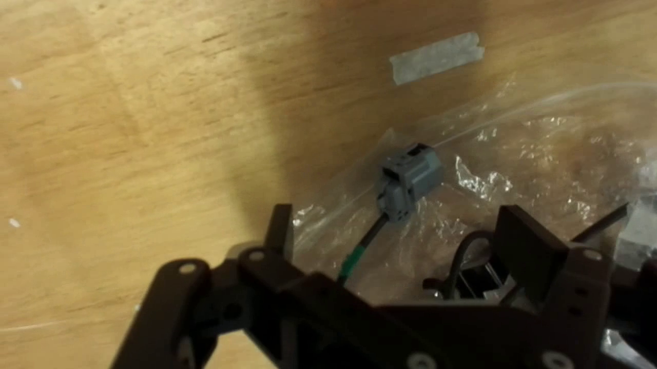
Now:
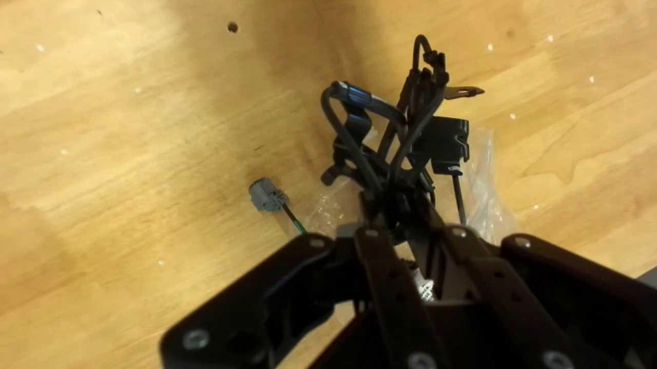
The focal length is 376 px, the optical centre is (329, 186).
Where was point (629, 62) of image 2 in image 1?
out of view
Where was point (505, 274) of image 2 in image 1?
on the gripper
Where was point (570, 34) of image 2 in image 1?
out of view
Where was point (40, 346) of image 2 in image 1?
out of view
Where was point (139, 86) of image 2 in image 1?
out of view
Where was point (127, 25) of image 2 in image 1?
out of view
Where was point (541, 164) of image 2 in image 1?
out of view
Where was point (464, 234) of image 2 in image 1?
on the gripper
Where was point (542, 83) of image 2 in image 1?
out of view
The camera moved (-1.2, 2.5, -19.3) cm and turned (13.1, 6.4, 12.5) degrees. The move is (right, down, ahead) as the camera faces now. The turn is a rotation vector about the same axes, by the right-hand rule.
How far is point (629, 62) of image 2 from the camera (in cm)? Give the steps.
In image 1: out of view, so can't triangulate
Depth: about 42.6 cm
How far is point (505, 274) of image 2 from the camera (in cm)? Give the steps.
In image 1: it moves with the camera, so can't triangulate
Depth: about 9.8 cm
